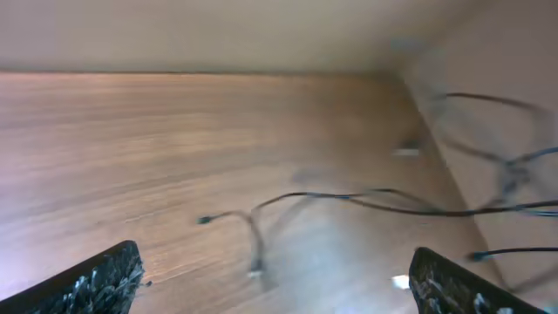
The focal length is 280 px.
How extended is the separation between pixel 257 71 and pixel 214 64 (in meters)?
0.115

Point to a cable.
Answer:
(350,196)

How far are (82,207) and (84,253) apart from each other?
0.226ft

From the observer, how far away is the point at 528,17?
709mm

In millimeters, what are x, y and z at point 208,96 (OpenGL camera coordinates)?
(-151, 131, -604)

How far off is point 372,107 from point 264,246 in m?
0.544

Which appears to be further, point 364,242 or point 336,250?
point 364,242

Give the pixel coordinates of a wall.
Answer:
(261, 35)

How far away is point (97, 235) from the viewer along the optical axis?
1.385ft

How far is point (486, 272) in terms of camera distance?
0.798 m

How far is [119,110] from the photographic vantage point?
1.667 feet

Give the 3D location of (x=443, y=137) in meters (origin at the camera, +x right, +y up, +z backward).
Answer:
(0.537, 0.067, -0.921)

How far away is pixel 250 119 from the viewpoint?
63.1cm

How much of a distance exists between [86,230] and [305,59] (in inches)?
23.48

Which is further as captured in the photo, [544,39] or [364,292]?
[544,39]

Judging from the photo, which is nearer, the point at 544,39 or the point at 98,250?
the point at 98,250

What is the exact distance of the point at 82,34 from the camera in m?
0.445

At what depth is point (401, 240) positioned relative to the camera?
0.698 metres

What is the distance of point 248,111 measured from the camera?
637 millimetres
